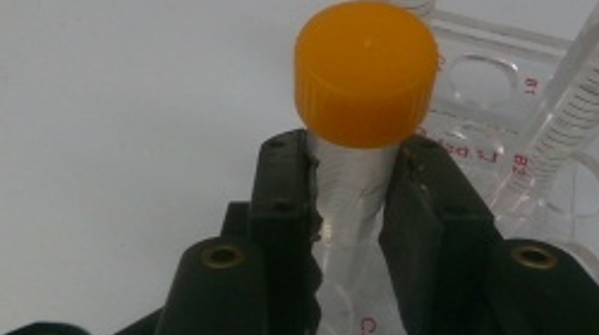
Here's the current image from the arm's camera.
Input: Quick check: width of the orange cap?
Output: 1.6 centimeters
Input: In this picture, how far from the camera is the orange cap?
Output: 6.1 centimeters
